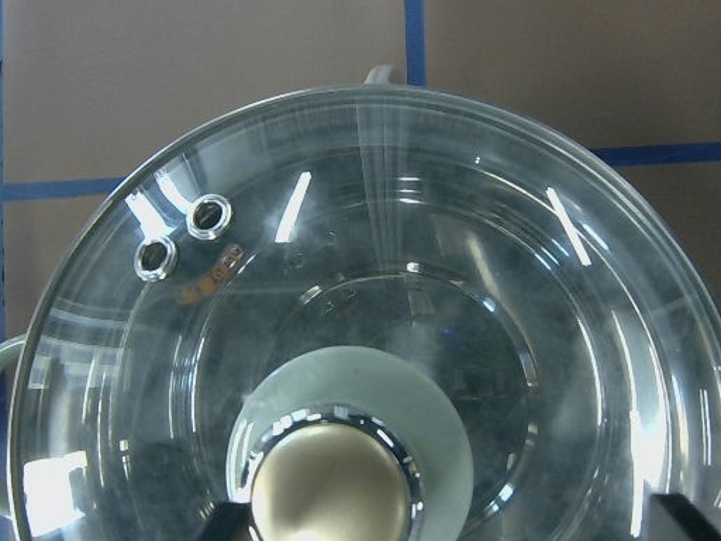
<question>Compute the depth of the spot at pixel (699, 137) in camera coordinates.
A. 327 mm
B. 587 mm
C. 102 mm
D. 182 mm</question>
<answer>A</answer>
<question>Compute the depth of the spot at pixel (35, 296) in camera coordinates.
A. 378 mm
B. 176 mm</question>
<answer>A</answer>
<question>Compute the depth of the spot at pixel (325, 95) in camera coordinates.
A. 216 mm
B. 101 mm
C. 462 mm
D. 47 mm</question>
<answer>A</answer>
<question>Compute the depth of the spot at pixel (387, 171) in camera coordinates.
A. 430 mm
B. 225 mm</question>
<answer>B</answer>
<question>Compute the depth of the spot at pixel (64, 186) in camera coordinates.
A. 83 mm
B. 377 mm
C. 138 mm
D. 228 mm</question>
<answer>B</answer>
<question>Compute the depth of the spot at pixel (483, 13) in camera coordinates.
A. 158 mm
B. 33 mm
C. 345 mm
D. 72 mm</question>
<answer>C</answer>
